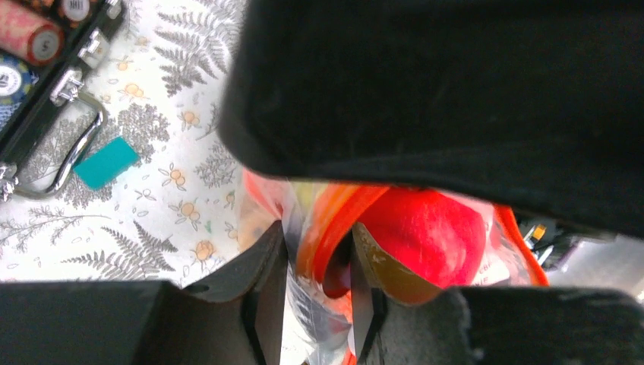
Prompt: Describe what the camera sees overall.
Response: A dark gripper is closed around or against a clear plastic bag with red and orange contents, above a pale surface printed with ferns and small orange flowers or berries. At the upper left is part of a dark case with a metal handle, holding colourful round-ended items, and a small teal rectangle lies nearby. A large dark shape blocks much of the upper right.

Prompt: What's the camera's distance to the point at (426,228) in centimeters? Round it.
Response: 16

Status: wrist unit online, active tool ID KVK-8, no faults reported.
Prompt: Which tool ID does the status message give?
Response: The active tool ID is KVK-8.

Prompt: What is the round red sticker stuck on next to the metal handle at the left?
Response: The small flat piece next to the metal handle is teal and rectangular, not round and red.

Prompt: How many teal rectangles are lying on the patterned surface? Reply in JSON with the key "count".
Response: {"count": 1}

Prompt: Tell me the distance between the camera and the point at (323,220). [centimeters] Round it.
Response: 13

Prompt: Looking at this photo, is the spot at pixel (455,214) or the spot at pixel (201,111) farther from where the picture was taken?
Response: spot at pixel (201,111)

